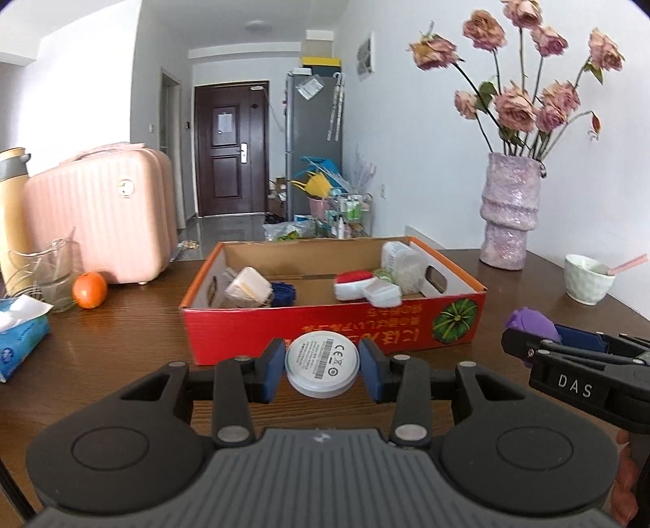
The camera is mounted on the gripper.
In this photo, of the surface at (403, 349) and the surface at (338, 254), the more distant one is the surface at (338, 254).
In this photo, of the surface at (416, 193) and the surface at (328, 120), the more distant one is the surface at (328, 120).
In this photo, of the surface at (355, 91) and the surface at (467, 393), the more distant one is the surface at (355, 91).
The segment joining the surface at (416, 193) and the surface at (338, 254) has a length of 1083 mm.
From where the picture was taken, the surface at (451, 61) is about 357 mm away.
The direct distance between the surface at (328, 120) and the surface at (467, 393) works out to 3082 mm.
